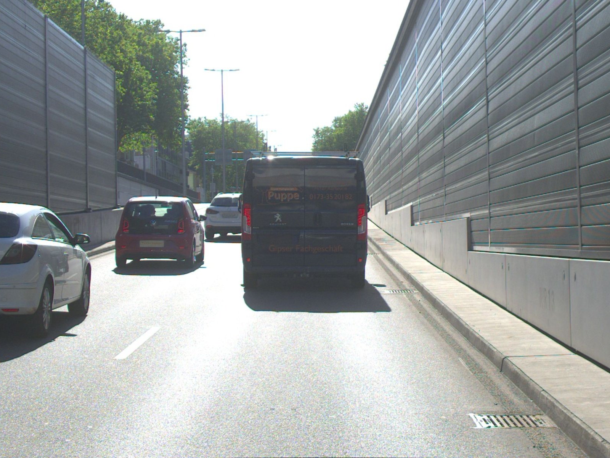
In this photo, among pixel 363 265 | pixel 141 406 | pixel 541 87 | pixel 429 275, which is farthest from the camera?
pixel 429 275

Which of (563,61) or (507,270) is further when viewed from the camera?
(507,270)

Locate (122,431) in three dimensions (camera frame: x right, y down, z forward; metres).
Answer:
(-1.19, 1.32, 8.58)

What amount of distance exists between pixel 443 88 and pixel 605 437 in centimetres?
1873

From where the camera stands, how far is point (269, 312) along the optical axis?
56.6ft

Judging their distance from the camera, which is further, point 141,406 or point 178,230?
point 178,230

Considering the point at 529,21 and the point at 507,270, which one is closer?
the point at 529,21

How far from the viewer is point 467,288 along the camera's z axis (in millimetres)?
19392

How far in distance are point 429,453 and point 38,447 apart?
2.40 metres

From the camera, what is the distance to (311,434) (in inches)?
334

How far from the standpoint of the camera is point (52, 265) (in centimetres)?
1363

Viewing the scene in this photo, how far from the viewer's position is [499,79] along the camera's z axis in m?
17.2

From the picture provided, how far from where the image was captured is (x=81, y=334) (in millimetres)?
14287

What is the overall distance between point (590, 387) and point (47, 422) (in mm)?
3900

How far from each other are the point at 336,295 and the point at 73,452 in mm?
12398

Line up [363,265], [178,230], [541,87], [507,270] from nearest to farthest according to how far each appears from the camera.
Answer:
[541,87], [507,270], [363,265], [178,230]

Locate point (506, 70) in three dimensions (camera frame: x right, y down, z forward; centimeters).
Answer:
(257, -201, 1666)

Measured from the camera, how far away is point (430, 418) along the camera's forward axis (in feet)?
29.9

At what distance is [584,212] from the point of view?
11.7m

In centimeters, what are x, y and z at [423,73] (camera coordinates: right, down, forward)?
(278, -362, 3053)

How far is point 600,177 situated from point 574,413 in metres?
2.93

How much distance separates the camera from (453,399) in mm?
10005

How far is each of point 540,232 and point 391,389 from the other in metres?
4.34
